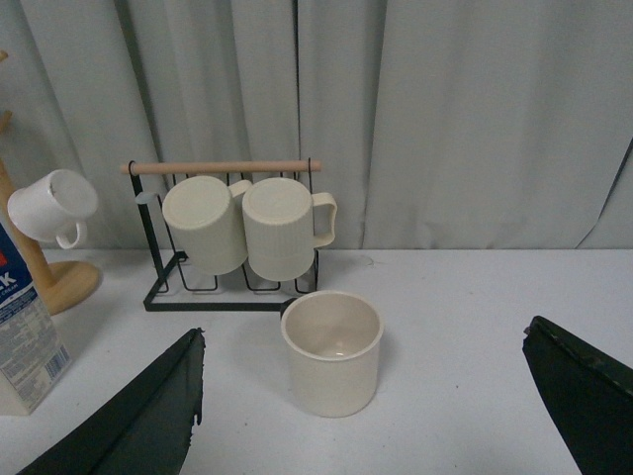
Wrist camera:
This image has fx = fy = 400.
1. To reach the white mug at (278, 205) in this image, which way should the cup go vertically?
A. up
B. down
A. up
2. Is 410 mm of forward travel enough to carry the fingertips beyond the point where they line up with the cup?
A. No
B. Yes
B. Yes
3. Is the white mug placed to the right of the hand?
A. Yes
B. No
B. No
